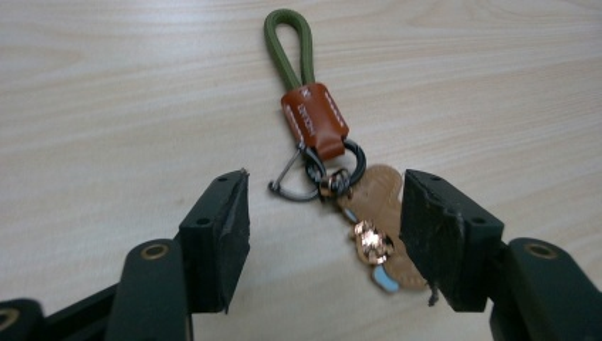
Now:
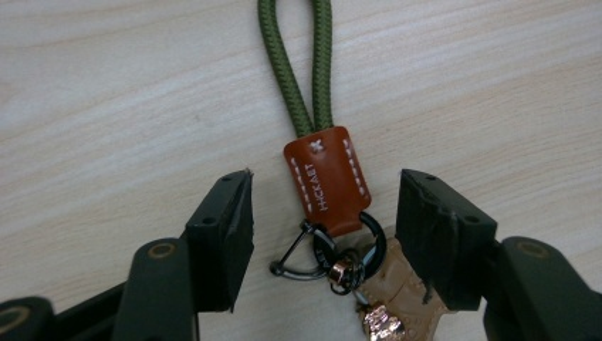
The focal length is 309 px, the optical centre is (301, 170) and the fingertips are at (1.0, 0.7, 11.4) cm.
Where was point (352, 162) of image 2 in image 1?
[333, 106]
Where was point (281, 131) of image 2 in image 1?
[278, 95]
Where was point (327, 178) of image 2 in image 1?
[314, 113]
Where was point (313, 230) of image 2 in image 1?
[305, 149]
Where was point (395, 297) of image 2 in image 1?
[379, 214]
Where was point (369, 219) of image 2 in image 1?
[351, 143]
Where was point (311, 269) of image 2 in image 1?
[305, 193]
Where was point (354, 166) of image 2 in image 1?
[334, 109]
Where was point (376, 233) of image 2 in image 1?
[357, 153]
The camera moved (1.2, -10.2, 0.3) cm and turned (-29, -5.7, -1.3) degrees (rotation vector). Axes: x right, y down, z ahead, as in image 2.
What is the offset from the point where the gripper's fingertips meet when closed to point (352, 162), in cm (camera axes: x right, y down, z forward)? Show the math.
Match in image 1: (333, 106)
Lens distortion: small
Corrected for the turn = (333, 106) rotated by (29, 5.7, 1.3) degrees = (384, -98)
Parallax in y = -98 − 162 = -260 px
Pixels from centre = -98 − 170 = -268 px
Depth = (focal length × move down − pixels from centre × move ahead) / parallax = (309 × (-10.2) − (-268) × 0.3) / (-260) = (-3151.8 − (-80.4)) / (-260) = -3071.4 / (-260) = 11.8 cm
Right of the camera = (x − centre x) × depth / focal length = (352 − 301) × 11.8 / 309 = 1.9 cm
Down from the camera = (y − centre y) × depth / focal length = (162 − 170) × 11.8 / 309 = -0.3 cm
Offset = (right, down, depth) − fingertips = (1.9, -0.3, 11.8) − (1.0, 0.7, 11.4) = (0.9, -1.0, 0.4) cm
Would the fingertips close on that exact spot? maybe
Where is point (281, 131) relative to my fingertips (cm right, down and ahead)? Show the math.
Match in image 1: (278, 95)
Lens distortion: small
Corrected for the turn = (278, 95) rotated by (29, 5.7, 1.3) degrees = (312, -114)
Parallax in y = -114 − 131 = -245 px
Pixels from centre = -114 − 170 = -284 px
Depth = (focal length × move down − pixels from centre × move ahead) / parallax = (309 × (-10.2) − (-284) × 0.3) / (-245) = (-3151.8 − (-85.2)) / (-245) = -3066.6 / (-245) = 12.5 cm
Right of the camera = (x − centre x) × depth / focal length = (281 − 301) × 12.5 / 309 = -0.8 cm
Down from the camera = (y − centre y) × depth / focal length = (131 − 170) × 12.5 / 309 = -1.6 cm
Offset = (right, down, depth) − fingertips = (-0.8, -1.6, 12.5) − (1.0, 0.7, 11.4) = (-1.8, -2.3, 1.1) cm
Would the fingertips close on that exact spot? no
